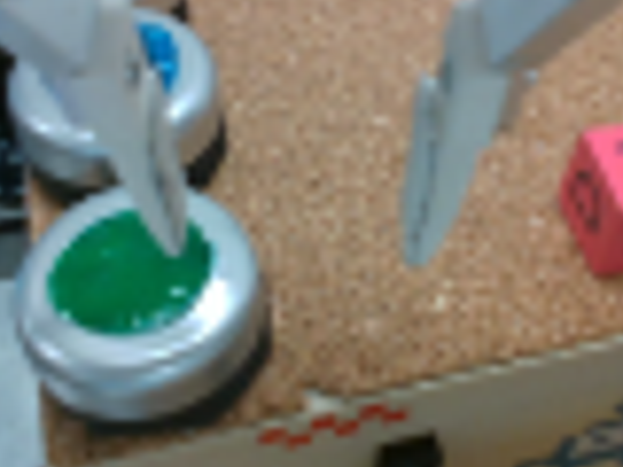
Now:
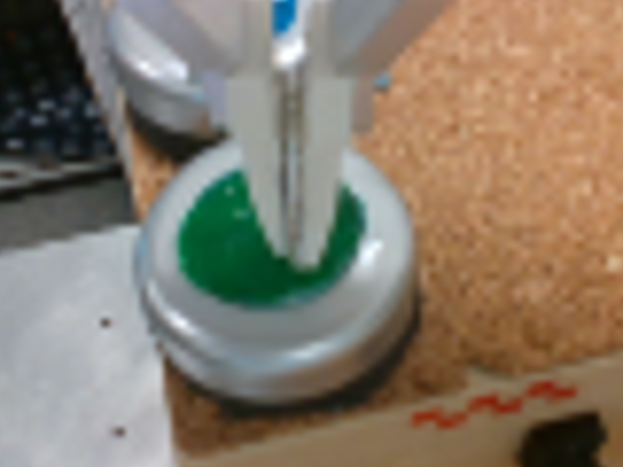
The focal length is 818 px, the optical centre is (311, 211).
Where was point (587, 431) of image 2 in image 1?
[426, 453]
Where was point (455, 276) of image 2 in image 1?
[303, 313]
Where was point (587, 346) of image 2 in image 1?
[411, 372]
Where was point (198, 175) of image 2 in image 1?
[75, 220]
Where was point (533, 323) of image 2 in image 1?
[366, 353]
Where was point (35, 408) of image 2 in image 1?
out of view
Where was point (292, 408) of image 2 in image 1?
[149, 425]
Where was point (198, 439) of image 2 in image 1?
[66, 455]
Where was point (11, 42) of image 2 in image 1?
out of view
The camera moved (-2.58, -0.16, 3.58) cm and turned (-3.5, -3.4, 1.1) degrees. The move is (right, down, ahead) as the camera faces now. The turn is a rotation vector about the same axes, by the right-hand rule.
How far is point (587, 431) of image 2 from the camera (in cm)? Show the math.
In image 1: (426, 453)
Lens distortion: small
Corrected for the turn = (426, 453) rotated by (3.5, 3.4, -1.1) degrees = (478, 399)
Disparity in x = 478 - 587 = -109 px
Pixels from centre = 478 - 311 = 167 px
Depth = (focal length * move right - pixels from centre * move ahead) / disparity = (818 * (-2.58) - 167 * 3.58) / (-109) = (-2110.44 - 597.86) / (-109) = -2708.3 / (-109) = 24.8 cm
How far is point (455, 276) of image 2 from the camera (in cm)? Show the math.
In image 1: (303, 313)
Lens distortion: small
Corrected for the turn = (303, 313) rotated by (3.5, 3.4, -1.1) degrees = (353, 262)
Disparity in x = 353 - 455 = -102 px
Pixels from centre = 353 - 311 = 42 px
Depth = (focal length * move right - pixels from centre * move ahead) / disparity = (818 * (-2.58) - 42 * 3.58) / (-102) = (-2110.44 - 150.36) / (-102) = -2260.8 / (-102) = 22.2 cm
